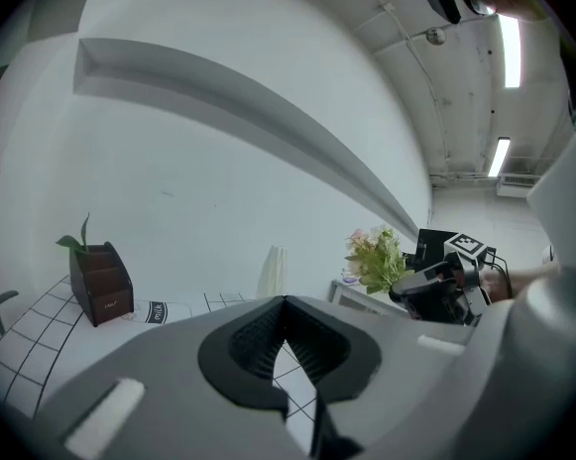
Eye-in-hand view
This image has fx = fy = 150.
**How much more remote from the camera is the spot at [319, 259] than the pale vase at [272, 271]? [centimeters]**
Roughly 49.9 cm

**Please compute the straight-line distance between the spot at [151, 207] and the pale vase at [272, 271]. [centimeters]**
Roughly 44.7 cm

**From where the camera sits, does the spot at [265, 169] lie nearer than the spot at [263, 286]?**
No

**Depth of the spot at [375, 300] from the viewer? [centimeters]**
Roughly 74.2 cm

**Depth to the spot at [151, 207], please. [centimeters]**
Roughly 38.7 cm

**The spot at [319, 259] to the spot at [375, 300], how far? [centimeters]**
Roughly 40.4 cm

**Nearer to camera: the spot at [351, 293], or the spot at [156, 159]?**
The spot at [156, 159]

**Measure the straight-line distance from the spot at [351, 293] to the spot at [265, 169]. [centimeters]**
Roughly 87.3 cm

